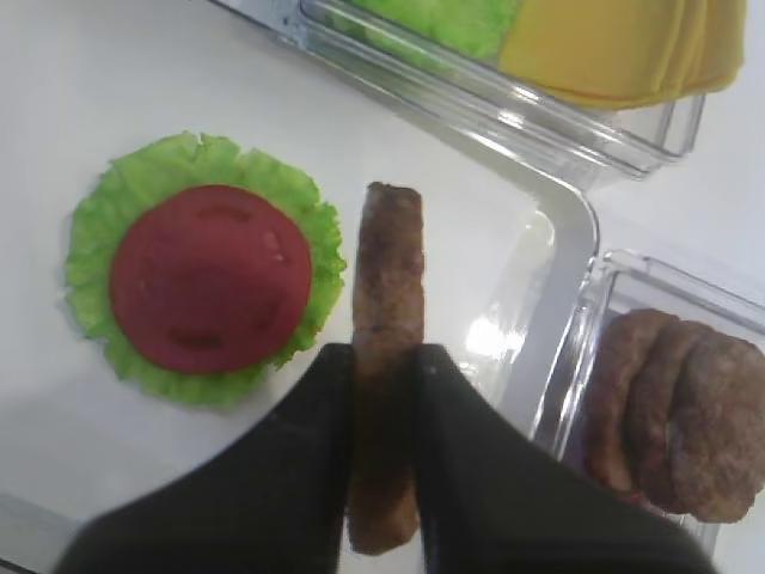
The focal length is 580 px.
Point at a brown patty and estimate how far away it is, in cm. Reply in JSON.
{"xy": [647, 417], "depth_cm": 26.0}
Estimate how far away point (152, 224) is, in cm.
25.4
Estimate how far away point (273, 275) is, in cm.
25.9
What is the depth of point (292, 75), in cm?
30.1
